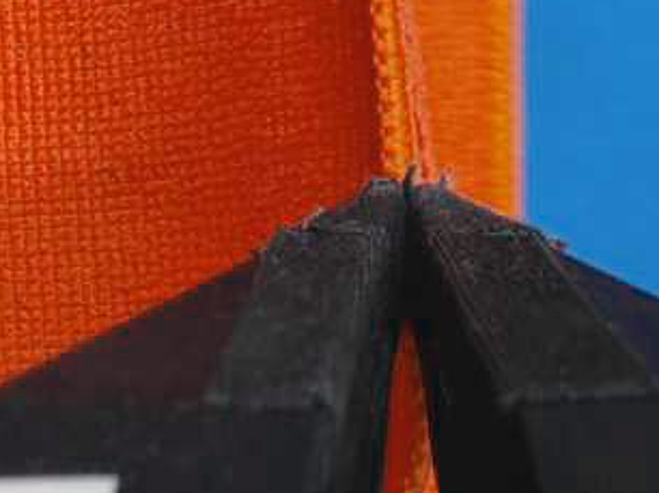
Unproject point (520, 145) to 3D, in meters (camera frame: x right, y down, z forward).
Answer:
(0.031, -0.017, 0.224)

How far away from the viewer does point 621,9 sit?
23.2 centimetres

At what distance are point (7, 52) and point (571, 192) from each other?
0.093 meters

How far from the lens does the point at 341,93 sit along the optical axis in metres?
0.193

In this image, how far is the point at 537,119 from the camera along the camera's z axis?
0.225 meters

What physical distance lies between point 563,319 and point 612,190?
0.439 ft

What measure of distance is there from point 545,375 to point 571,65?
14.8 cm

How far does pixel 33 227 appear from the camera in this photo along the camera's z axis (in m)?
0.194

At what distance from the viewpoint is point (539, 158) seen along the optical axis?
0.225 m

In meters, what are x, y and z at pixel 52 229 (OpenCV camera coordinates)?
(-0.039, -0.002, 0.194)

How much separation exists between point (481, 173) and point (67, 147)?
0.062 m

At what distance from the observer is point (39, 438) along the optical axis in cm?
7.8

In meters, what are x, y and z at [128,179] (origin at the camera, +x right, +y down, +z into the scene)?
(-0.029, -0.010, 0.195)

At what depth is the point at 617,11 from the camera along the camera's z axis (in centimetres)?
23.1

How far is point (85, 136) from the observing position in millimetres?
195

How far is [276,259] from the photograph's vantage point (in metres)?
0.112

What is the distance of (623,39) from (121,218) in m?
0.093
